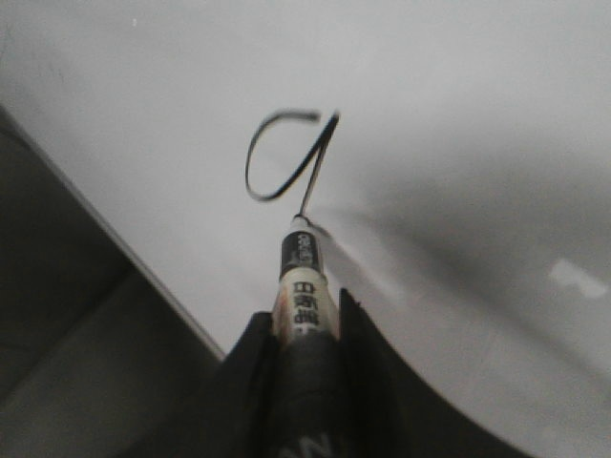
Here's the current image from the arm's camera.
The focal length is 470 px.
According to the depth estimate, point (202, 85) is twenty-two centimetres from the camera.
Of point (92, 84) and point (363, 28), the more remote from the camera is point (92, 84).
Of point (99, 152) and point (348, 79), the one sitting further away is point (99, 152).
